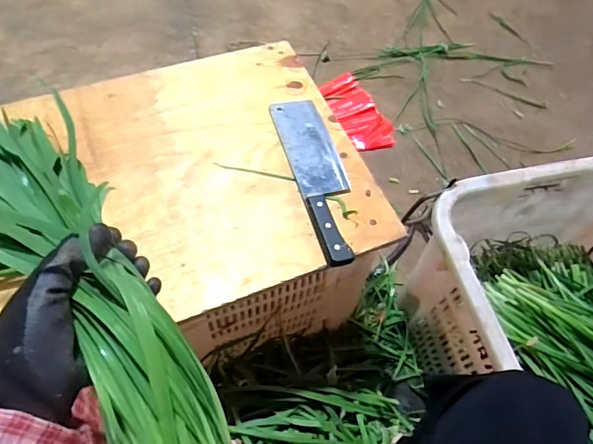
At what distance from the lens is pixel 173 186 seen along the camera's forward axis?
0.572 meters

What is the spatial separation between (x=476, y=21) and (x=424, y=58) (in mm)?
310

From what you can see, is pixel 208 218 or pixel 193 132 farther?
pixel 193 132

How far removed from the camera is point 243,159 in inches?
23.43

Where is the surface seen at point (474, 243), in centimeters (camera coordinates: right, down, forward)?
(34.1, 4.2, 84.3)

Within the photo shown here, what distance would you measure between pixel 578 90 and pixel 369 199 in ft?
3.790

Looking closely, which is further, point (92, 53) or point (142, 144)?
point (92, 53)

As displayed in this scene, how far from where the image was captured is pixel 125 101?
2.133 ft

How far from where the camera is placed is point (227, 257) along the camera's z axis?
1.720 feet

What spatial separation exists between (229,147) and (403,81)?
0.838 meters

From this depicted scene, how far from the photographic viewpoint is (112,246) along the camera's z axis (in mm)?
343

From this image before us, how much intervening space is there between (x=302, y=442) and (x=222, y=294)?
28.6 cm

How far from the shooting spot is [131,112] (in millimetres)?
643

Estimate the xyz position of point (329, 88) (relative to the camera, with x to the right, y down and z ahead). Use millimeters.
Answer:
(53, -216, 706)

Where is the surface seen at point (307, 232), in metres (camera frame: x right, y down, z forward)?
(0.014, 0.013, 0.548)

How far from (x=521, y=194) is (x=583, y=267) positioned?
234mm

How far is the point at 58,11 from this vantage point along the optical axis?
1.346 meters

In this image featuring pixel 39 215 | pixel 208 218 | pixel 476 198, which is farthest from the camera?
pixel 476 198

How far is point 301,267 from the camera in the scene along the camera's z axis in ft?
1.703

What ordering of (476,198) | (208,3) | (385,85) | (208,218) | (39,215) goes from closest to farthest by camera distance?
(39,215) → (208,218) → (476,198) → (385,85) → (208,3)

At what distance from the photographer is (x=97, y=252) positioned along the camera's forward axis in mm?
324

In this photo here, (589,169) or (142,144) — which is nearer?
(142,144)

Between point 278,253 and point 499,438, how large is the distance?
0.292 meters
